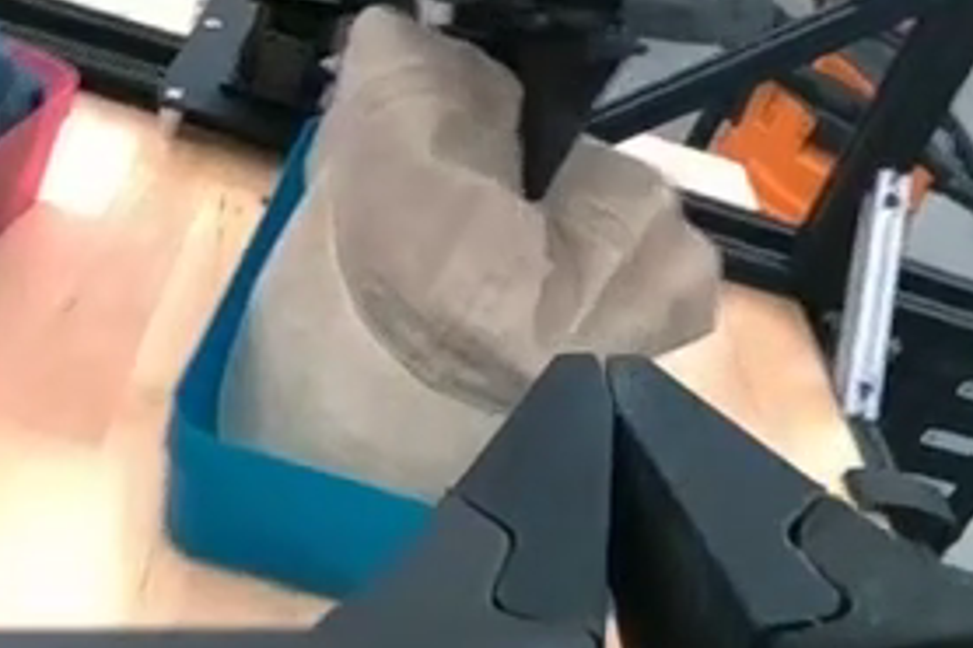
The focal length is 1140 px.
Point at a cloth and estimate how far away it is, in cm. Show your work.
Pixel: (435, 278)
Edges: (293, 217), (657, 353)
Size in pixels = √((657 - 293)² + (353 - 217)²) = 389 px
Real size ≈ 16.0 cm
Depth = focal length × real size / size in pixels = 1140 × 16.0 / 389 = 46.9 cm
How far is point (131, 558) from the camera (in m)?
0.412
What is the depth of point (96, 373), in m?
0.482
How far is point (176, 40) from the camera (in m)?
0.721
